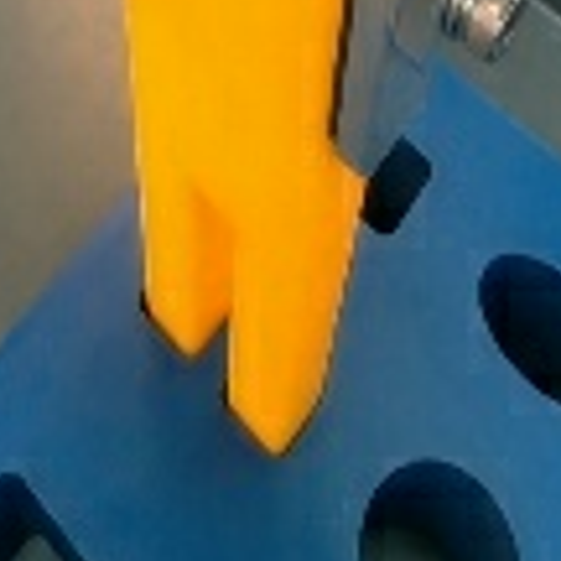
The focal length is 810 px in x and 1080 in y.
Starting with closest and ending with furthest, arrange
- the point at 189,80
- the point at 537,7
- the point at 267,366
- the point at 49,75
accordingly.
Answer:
1. the point at 189,80
2. the point at 267,366
3. the point at 49,75
4. the point at 537,7

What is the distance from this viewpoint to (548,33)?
0.355 m

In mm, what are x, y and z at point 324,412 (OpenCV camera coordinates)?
(12, 27, 232)

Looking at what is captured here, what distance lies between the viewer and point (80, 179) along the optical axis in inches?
11.94

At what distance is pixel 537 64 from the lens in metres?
0.349

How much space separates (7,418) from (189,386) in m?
0.050

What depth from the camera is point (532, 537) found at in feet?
0.743

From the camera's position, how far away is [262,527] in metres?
0.219

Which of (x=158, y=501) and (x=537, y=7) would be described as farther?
(x=537, y=7)

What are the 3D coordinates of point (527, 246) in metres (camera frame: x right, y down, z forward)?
(0.076, -0.008, 0.258)

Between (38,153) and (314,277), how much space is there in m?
0.173

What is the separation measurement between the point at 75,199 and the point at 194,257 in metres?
0.119

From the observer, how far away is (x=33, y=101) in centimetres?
31.3

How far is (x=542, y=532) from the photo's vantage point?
0.227 meters

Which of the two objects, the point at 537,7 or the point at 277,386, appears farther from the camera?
the point at 537,7

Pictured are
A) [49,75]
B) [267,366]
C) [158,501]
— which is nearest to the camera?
[267,366]

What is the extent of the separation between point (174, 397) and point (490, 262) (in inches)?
4.00

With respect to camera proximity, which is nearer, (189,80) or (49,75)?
(189,80)

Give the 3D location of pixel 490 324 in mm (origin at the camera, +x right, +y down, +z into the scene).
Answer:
(69, 10, 281)

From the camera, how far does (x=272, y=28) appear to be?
0.417ft

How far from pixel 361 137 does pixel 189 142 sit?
2.02 inches

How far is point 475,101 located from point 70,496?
16.1cm

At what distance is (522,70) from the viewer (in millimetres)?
347
